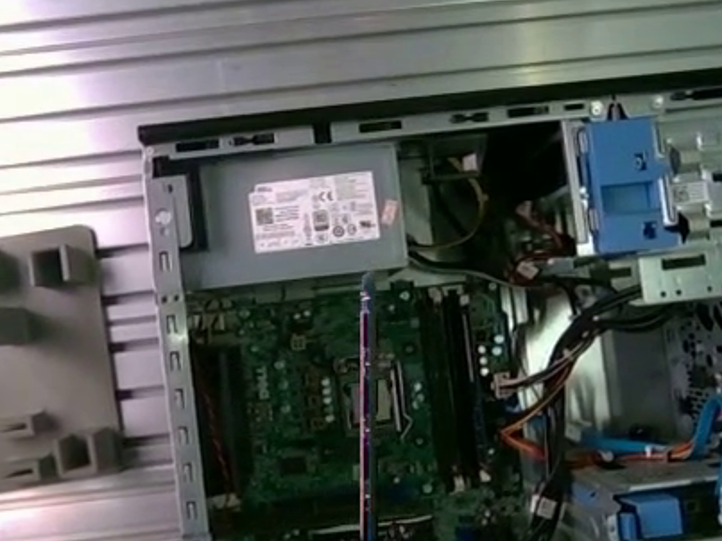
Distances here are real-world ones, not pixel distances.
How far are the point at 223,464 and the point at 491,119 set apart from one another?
26.8cm

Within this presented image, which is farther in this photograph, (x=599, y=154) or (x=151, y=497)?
(x=151, y=497)

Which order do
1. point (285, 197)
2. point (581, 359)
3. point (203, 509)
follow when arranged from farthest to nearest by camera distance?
point (581, 359), point (285, 197), point (203, 509)

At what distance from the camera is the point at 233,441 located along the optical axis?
1.408ft

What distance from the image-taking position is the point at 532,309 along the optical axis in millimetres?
602

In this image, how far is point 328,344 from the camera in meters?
0.576

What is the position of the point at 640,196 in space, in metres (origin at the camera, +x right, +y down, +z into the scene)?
(0.173, -0.046, 0.449)

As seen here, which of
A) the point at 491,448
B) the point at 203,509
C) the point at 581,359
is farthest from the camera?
the point at 581,359

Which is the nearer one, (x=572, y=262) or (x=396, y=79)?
(x=572, y=262)

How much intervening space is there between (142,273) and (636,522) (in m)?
0.412

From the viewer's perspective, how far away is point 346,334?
57.7cm

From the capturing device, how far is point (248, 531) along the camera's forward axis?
1.811ft

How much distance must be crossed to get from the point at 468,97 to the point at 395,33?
0.680 ft

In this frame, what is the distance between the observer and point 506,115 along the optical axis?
1.459ft

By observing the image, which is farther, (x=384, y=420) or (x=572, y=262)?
(x=384, y=420)

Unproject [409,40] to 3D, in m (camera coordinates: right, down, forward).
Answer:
(0.041, -0.197, 0.619)

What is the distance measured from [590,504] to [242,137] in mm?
337

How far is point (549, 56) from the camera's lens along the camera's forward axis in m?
0.627

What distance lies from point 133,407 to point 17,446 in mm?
98

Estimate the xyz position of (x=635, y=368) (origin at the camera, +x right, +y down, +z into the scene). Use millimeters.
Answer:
(235, 84, 616)

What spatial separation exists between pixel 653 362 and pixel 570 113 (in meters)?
0.273

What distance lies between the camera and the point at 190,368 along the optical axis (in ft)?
1.370

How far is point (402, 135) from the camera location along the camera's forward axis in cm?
44.0
